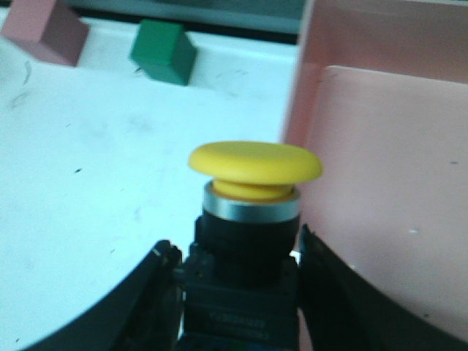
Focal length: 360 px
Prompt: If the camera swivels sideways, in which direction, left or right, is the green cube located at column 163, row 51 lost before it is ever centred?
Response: right

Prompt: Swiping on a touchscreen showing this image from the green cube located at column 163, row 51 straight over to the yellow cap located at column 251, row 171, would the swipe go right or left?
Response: right

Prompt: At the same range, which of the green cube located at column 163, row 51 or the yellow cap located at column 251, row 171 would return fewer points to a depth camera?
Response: the yellow cap

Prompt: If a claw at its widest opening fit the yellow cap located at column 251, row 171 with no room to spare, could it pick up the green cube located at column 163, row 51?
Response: no

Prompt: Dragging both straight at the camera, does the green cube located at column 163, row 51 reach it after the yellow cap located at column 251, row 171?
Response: yes

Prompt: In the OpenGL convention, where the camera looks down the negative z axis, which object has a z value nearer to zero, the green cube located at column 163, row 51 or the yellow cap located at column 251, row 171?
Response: the yellow cap

